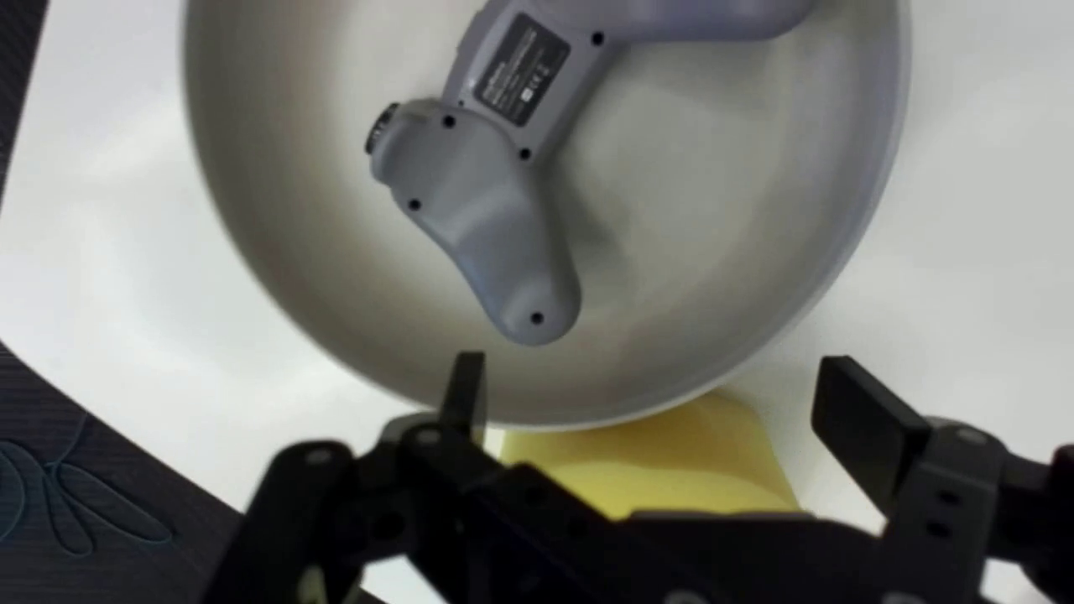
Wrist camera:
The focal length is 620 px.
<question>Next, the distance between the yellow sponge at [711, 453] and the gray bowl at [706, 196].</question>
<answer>99 mm</answer>
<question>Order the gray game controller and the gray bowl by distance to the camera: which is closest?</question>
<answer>the gray game controller</answer>
